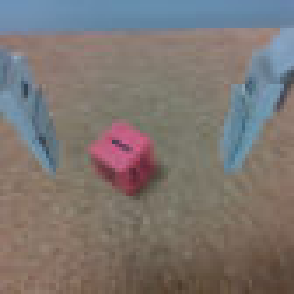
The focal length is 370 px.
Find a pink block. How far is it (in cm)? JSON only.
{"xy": [124, 159], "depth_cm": 26.3}
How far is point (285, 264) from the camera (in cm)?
24.7
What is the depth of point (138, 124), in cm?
32.8
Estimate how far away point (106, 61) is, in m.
0.380
